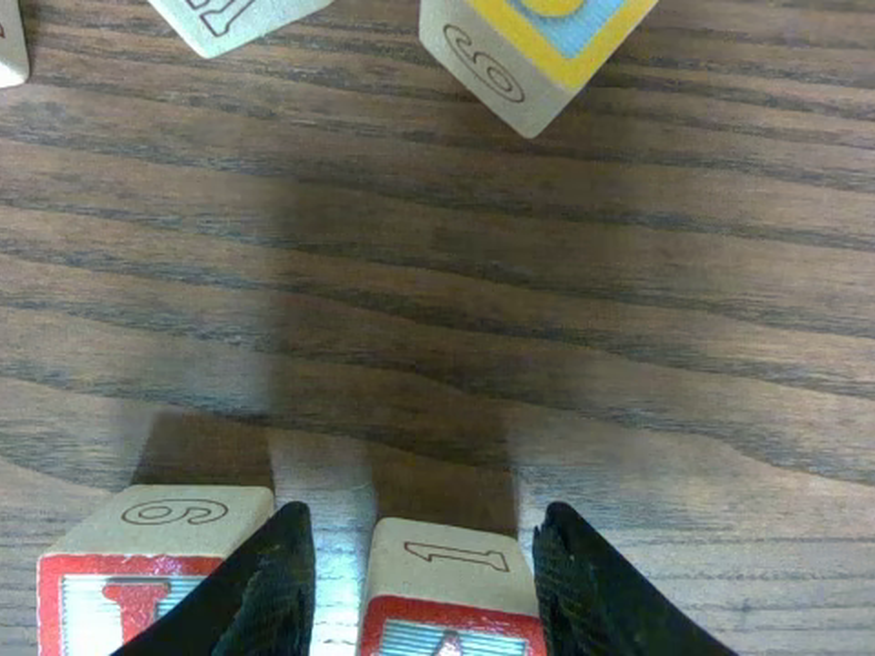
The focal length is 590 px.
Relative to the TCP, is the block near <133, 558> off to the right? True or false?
false
